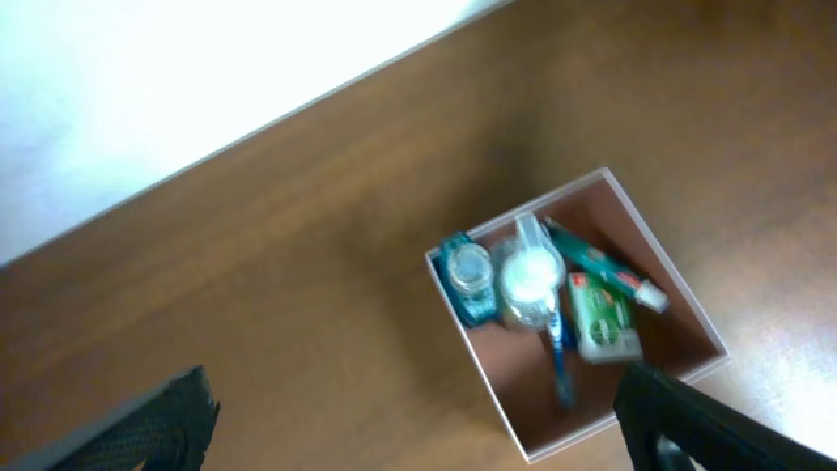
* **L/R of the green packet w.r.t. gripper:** right
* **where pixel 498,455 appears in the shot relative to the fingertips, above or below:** below
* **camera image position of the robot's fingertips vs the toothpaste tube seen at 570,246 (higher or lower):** lower
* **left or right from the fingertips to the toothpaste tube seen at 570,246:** right
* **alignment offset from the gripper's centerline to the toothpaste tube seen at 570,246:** right by 158mm / down by 133mm
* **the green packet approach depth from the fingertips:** 260mm
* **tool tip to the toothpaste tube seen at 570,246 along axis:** 323mm
